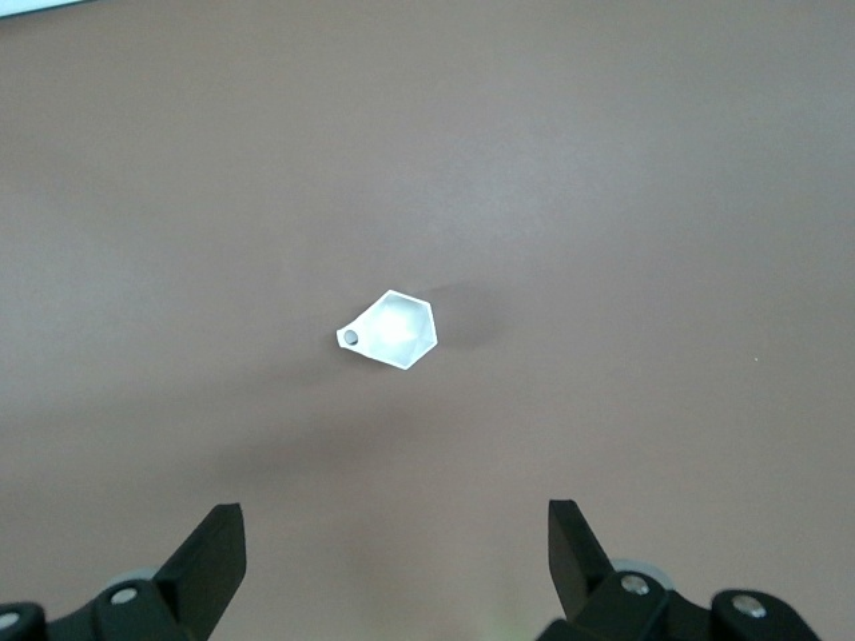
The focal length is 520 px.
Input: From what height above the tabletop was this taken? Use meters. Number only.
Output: 0.647
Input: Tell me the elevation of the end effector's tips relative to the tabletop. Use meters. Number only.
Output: 0.492
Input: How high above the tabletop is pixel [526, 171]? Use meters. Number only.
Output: 0.000
